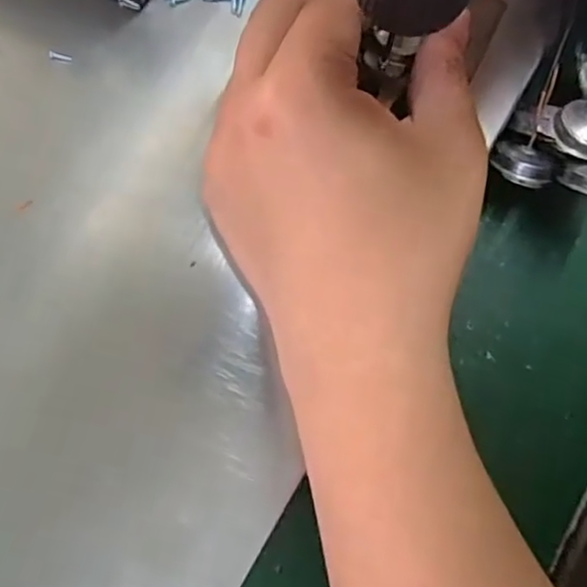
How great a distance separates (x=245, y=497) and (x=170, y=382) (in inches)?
4.47

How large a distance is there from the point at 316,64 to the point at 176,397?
426mm

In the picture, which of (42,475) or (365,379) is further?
(42,475)

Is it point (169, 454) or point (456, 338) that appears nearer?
point (456, 338)

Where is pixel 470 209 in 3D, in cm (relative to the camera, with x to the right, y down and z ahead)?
(5.2, -2.6, 18.2)

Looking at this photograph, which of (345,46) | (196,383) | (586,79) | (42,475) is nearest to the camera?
(345,46)

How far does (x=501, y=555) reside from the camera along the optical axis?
0.634 feet

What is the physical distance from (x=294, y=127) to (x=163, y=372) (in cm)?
41.7

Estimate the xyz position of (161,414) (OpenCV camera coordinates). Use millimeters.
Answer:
(-116, 102, 541)

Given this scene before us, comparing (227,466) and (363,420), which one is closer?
(363,420)

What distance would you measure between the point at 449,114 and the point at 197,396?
1.343 ft

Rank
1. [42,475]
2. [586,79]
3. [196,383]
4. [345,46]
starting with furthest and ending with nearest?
[196,383] > [42,475] > [586,79] > [345,46]

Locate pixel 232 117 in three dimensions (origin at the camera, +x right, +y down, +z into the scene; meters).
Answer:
(-0.019, -0.055, 0.182)

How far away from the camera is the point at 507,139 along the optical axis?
0.851ft

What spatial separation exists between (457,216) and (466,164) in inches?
0.70

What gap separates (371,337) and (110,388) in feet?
1.32

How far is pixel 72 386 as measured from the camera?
20.60 inches

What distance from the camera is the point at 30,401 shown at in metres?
0.51

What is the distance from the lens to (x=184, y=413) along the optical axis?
21.46 inches

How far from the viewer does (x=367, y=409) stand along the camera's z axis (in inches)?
7.18

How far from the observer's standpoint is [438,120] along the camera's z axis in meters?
0.20

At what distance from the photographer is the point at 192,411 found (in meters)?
0.55

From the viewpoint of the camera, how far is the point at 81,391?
52.4 centimetres
